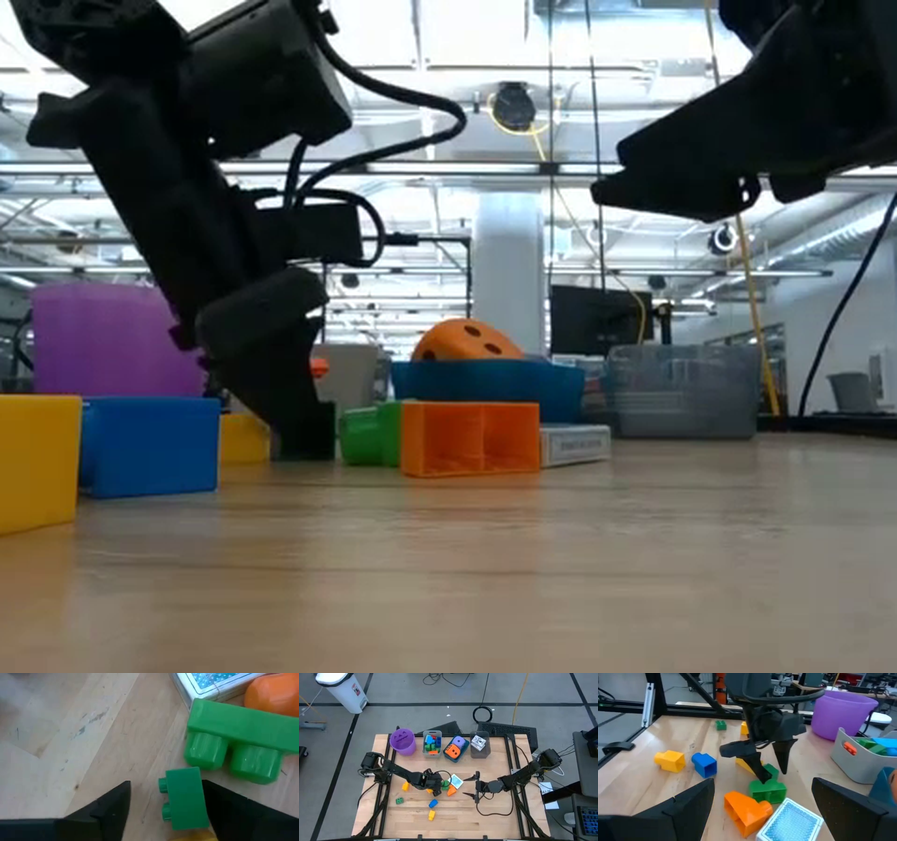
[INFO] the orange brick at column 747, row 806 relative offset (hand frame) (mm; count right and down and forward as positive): [-11, 92, 89]
